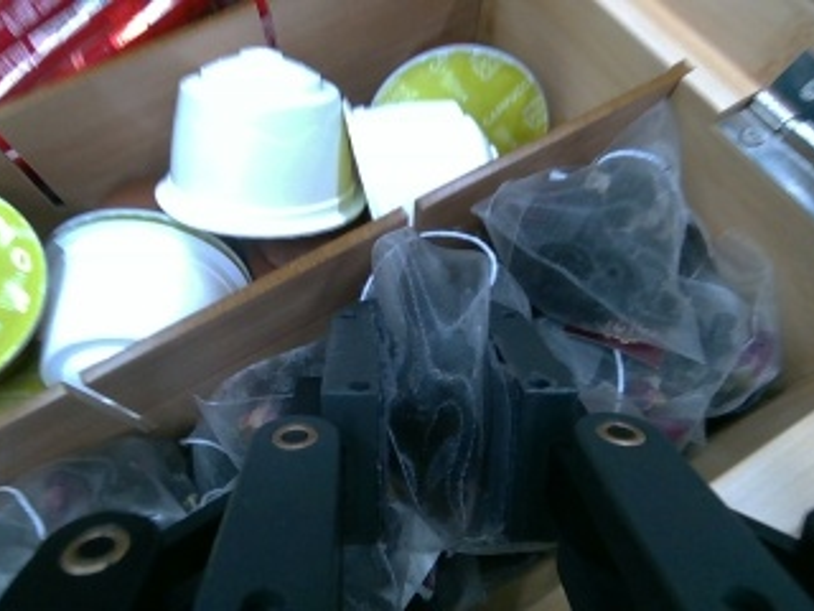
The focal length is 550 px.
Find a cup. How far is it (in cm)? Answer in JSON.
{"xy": [258, 182], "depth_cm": 12.3}
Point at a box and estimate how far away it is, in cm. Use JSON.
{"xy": [616, 54], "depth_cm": 13.1}
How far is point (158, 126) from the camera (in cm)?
14.4
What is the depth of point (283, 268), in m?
0.105
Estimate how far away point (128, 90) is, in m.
0.133
